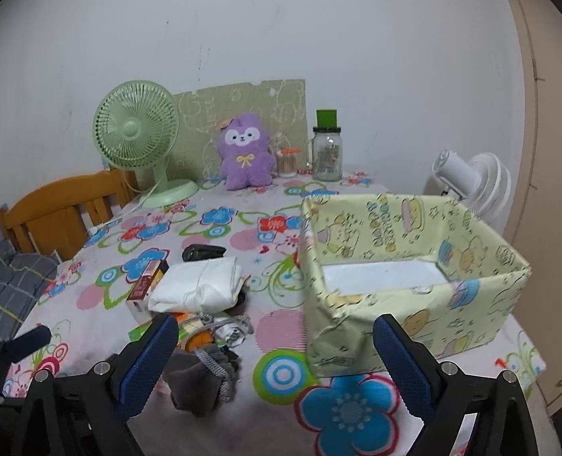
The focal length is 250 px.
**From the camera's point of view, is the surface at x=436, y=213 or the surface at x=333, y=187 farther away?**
The surface at x=333, y=187

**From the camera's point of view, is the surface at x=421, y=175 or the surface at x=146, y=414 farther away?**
The surface at x=421, y=175

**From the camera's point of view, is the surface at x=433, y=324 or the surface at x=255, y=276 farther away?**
The surface at x=255, y=276

